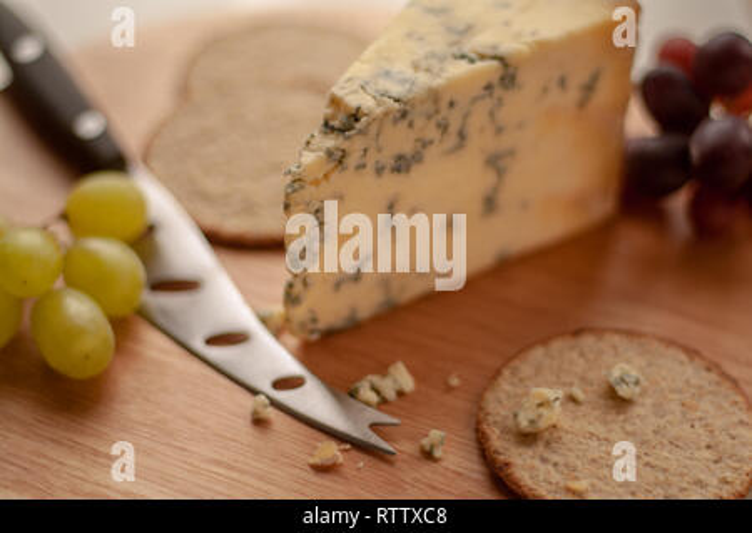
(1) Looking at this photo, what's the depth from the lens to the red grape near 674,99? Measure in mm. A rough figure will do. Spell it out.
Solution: three hundred ninety millimetres
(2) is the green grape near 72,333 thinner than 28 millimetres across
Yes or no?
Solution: yes
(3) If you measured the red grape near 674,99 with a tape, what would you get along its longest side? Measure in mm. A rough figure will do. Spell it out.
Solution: nineteen millimetres
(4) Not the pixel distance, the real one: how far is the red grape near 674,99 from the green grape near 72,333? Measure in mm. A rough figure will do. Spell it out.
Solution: one hundred seventy-one millimetres
